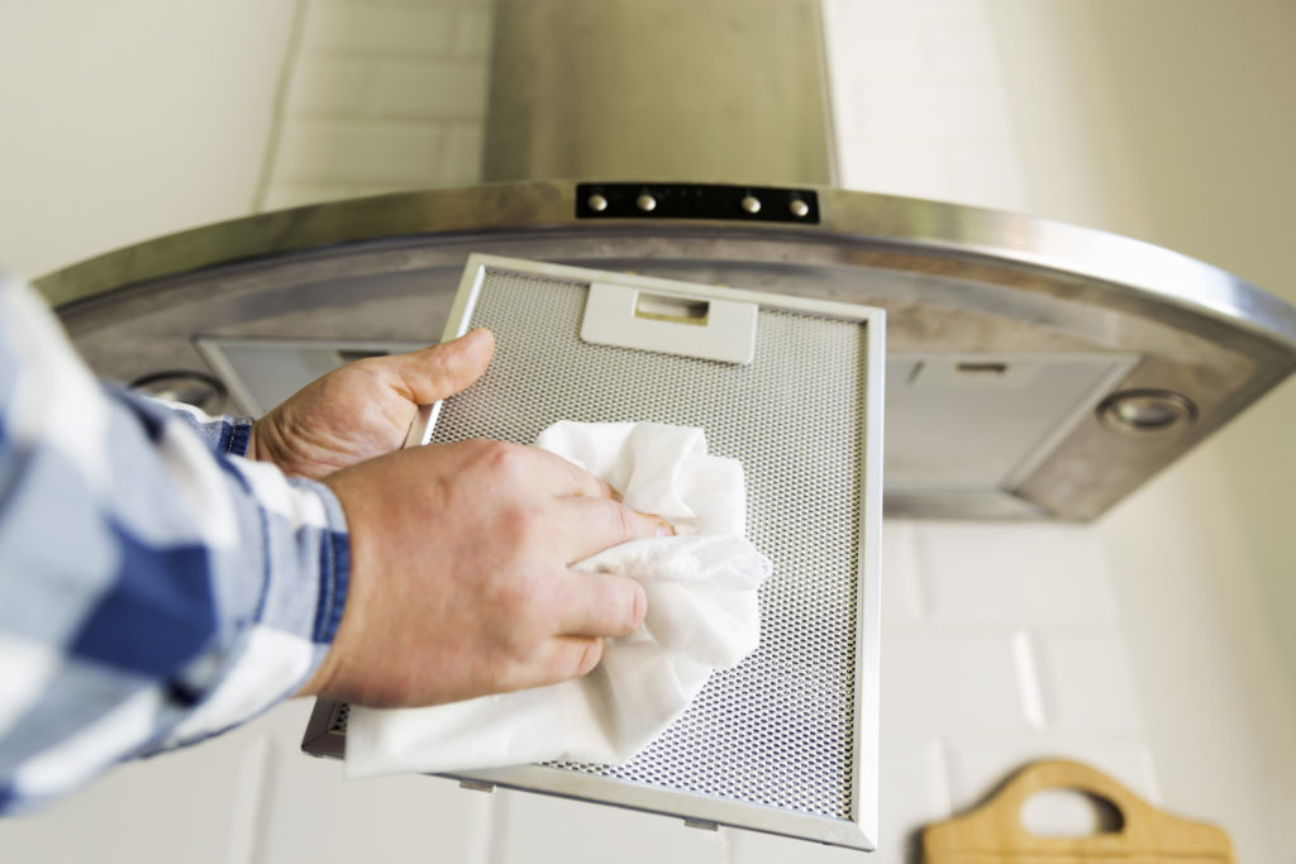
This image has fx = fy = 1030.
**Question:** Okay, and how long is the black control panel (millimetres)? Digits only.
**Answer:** 158

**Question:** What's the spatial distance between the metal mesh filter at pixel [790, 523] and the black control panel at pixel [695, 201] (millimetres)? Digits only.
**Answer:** 248

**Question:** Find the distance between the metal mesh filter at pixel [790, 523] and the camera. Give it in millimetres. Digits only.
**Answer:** 543

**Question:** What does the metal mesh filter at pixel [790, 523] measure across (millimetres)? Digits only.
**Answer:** 233

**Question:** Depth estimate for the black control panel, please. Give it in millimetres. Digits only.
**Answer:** 683

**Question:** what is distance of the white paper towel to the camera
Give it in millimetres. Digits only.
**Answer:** 483

